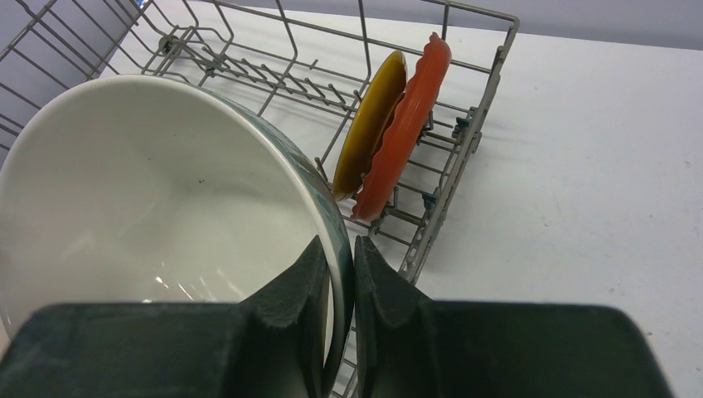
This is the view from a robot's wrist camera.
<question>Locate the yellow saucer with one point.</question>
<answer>(369,124)</answer>
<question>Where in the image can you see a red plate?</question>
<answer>(406,124)</answer>
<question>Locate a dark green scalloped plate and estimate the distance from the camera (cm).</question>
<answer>not in view</answer>
